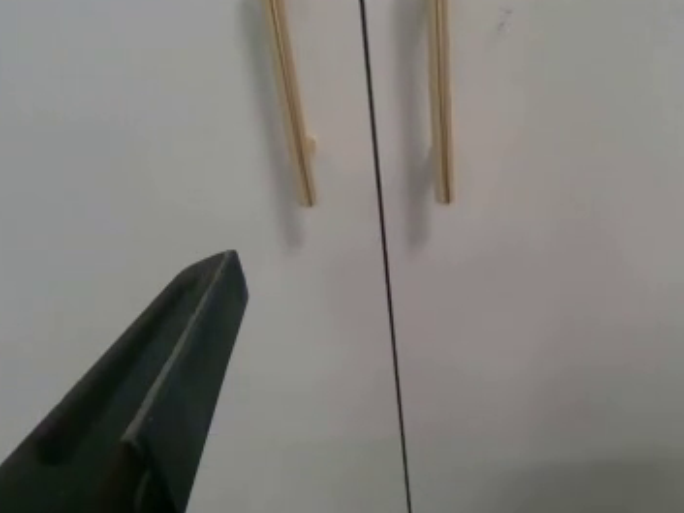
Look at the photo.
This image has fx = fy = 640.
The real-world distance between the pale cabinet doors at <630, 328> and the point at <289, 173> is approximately 26.1 centimetres.
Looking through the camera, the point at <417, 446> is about 52.4 centimetres away.
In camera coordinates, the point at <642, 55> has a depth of 32.7 centimetres.
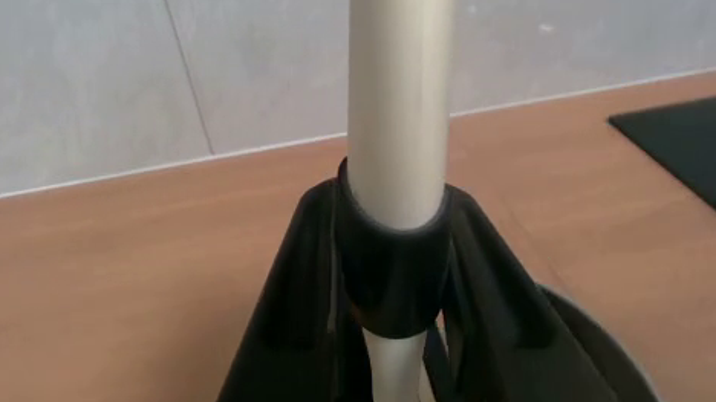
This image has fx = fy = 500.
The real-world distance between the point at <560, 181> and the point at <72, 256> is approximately 53.2 centimetres.
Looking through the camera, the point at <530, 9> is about 64.1 centimetres away.
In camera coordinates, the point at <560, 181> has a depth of 57.7 centimetres.
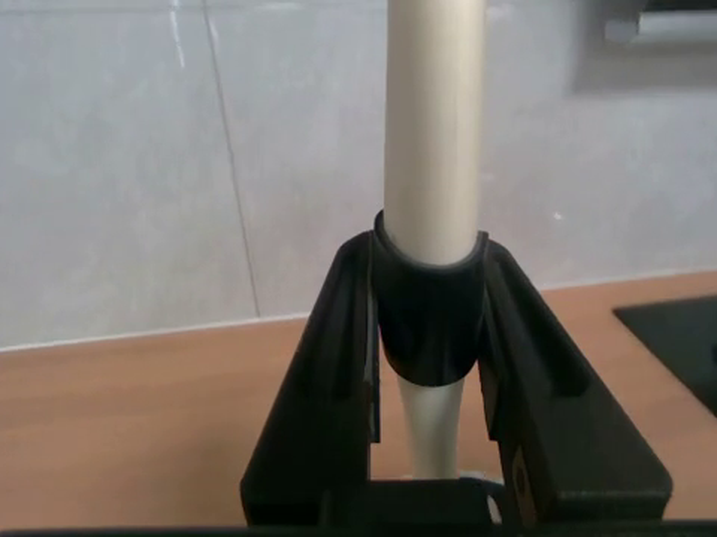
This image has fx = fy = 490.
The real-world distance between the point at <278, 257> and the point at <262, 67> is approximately 24.1 centimetres.
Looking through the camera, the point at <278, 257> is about 67.0 centimetres away.
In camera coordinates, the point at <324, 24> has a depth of 53.6 centimetres.
